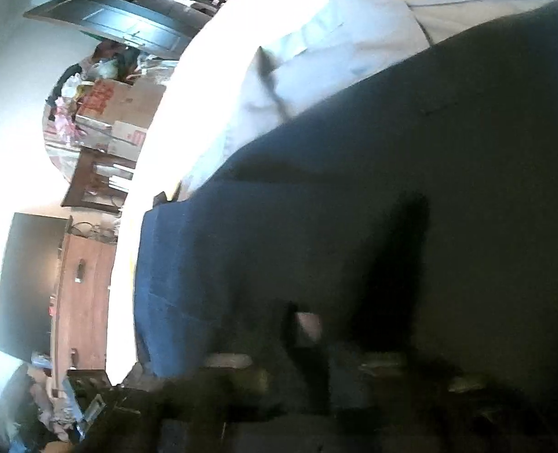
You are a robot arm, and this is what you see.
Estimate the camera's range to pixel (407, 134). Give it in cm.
about 10.8cm
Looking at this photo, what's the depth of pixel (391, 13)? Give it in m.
about 0.128m
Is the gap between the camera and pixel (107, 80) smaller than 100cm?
no
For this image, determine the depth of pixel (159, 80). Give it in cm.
about 158.2cm
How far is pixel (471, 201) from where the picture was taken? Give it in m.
about 0.084m
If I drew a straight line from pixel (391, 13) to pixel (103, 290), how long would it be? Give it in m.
about 1.413m
